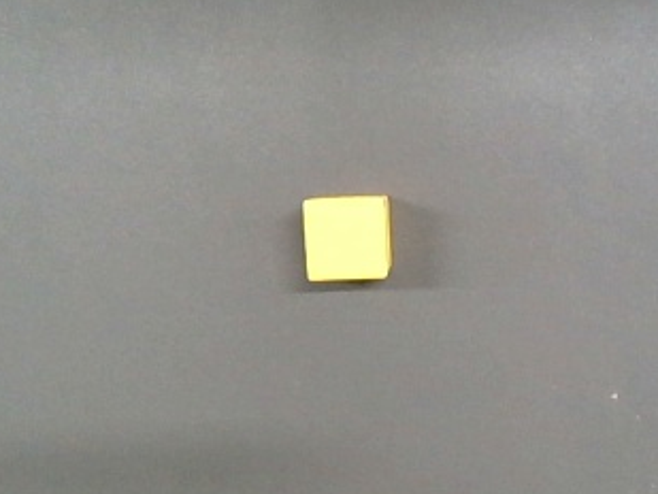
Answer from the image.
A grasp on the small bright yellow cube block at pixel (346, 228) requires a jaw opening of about 5.2cm.
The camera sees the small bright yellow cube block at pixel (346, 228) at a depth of 50.4cm.
